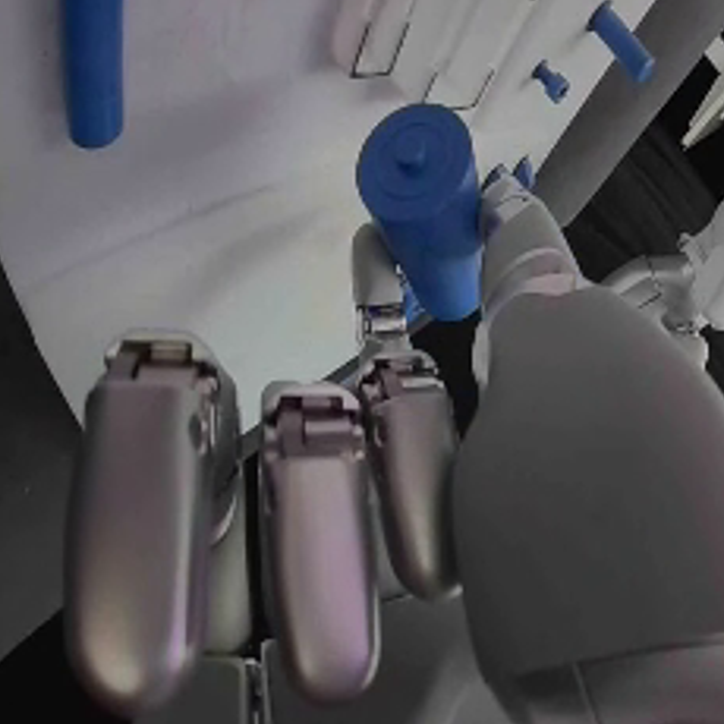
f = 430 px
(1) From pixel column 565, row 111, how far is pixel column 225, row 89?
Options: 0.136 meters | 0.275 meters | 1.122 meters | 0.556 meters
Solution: 0.275 meters
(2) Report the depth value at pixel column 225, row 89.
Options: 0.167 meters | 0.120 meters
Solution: 0.120 meters
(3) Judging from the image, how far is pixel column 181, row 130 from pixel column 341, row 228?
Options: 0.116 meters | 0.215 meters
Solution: 0.116 meters
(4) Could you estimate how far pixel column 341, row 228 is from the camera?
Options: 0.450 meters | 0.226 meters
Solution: 0.226 meters
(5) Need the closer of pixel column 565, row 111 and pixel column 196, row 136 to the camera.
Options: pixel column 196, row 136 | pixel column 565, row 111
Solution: pixel column 196, row 136
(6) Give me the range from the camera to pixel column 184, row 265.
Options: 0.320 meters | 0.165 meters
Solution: 0.165 meters
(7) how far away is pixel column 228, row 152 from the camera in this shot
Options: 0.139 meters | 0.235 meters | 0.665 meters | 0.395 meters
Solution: 0.139 meters
